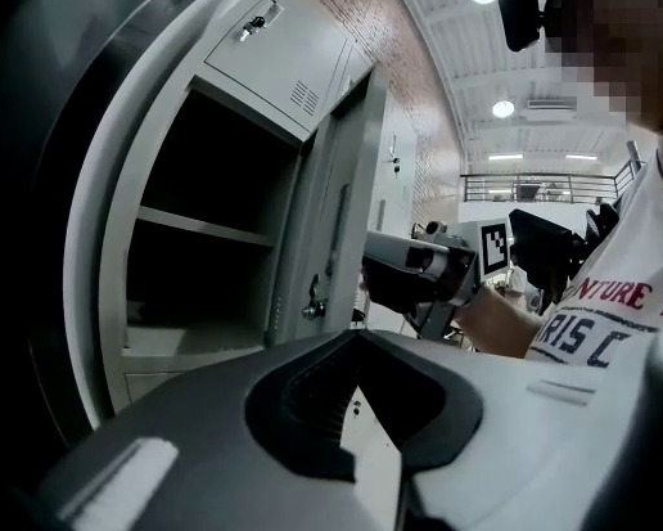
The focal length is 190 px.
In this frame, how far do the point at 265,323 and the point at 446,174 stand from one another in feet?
13.56

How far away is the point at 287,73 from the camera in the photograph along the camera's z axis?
290mm

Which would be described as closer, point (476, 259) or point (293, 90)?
point (476, 259)

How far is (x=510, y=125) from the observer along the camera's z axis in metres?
3.26

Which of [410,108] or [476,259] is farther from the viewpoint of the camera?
[410,108]

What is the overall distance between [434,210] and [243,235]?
3013 millimetres

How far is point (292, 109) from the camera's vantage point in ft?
1.06

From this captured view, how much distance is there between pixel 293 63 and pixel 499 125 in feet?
22.55

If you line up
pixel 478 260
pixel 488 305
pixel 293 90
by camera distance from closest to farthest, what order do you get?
pixel 478 260 < pixel 488 305 < pixel 293 90

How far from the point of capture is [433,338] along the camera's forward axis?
19.4cm

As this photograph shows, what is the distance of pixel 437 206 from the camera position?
2.77 metres

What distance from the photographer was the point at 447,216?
11.190 feet

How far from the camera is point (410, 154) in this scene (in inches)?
30.49

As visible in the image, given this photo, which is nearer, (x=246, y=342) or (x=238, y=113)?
(x=238, y=113)

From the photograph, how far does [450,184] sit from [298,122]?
4.29m

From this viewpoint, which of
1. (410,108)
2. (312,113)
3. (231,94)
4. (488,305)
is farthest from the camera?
(410,108)

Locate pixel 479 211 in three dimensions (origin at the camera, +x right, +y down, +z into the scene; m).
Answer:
(4.023, -1.389, 4.243)

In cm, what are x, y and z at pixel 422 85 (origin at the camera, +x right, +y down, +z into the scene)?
(130.6, -266.2, 195.9)

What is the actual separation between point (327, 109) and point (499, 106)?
5.99 m

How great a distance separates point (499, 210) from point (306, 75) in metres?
5.85

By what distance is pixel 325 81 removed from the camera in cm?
36.2

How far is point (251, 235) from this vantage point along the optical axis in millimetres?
361

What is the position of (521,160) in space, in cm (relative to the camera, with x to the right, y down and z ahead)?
(550.7, -294.4, 358.3)
